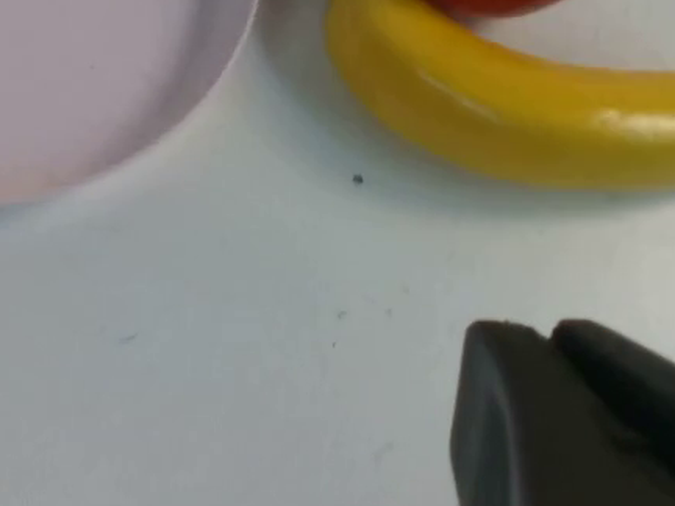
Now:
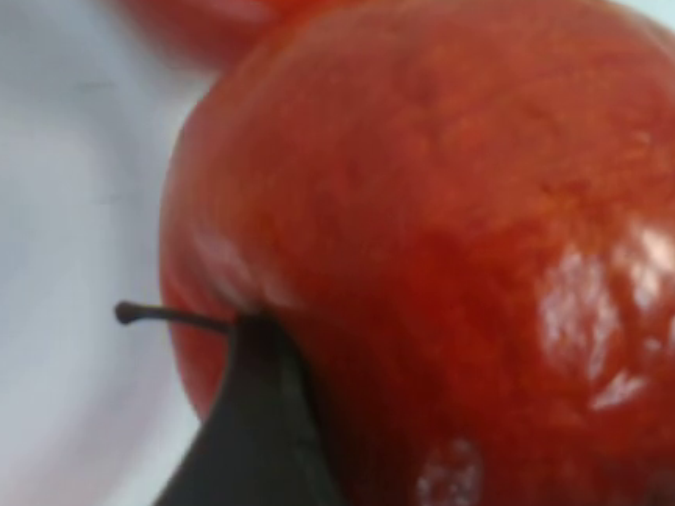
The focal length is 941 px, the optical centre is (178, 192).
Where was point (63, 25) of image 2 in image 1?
out of view
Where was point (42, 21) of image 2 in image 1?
out of view
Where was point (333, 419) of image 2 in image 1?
moved
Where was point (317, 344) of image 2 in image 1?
moved
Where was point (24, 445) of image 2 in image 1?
[127, 133]
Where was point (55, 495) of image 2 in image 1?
[151, 177]
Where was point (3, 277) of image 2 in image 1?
[111, 9]
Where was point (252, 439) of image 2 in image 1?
on the gripper
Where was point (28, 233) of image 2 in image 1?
out of view
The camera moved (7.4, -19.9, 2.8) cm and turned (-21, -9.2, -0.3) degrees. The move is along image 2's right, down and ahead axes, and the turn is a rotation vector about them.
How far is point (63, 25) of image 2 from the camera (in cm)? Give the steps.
Match in image 1: out of view, so can't triangulate
Depth ≈ 23.7 cm
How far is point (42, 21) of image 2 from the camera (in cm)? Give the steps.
Match in image 1: out of view, so can't triangulate
Depth ≈ 24.0 cm
